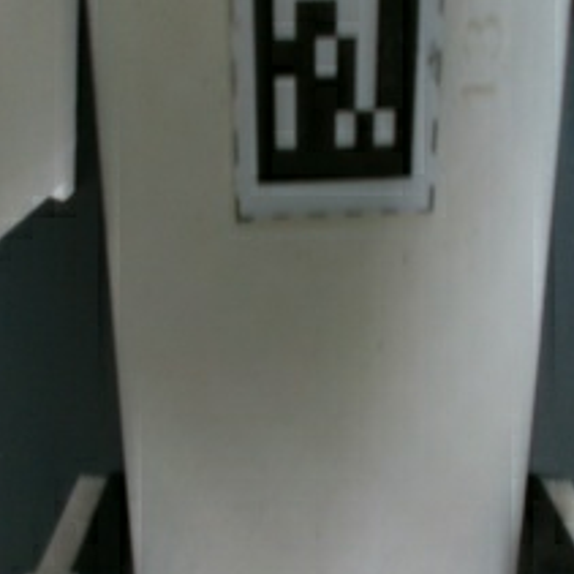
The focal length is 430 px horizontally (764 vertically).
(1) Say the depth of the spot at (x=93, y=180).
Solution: 13.2 cm.
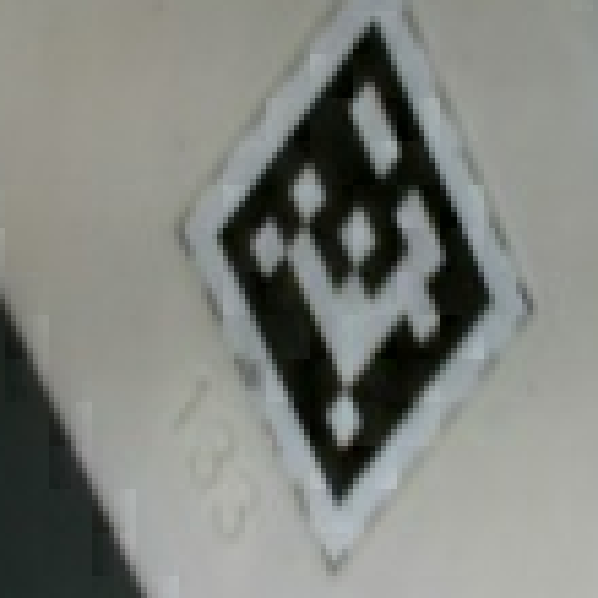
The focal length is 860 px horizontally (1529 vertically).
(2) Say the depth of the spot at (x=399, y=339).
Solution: 8.5 cm.
